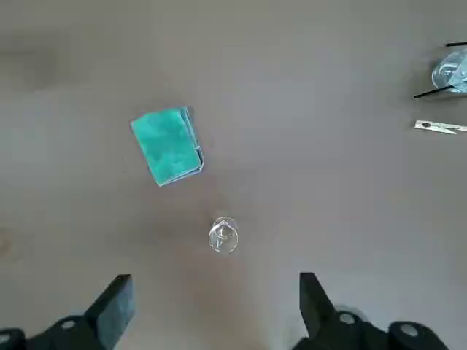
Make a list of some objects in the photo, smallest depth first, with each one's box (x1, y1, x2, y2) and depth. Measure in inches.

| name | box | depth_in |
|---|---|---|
| folded teal cloth | [131, 107, 204, 186] | 23.2 |
| white clothespin | [414, 120, 467, 134] | 23.4 |
| small clear glass | [209, 217, 238, 254] | 25.0 |

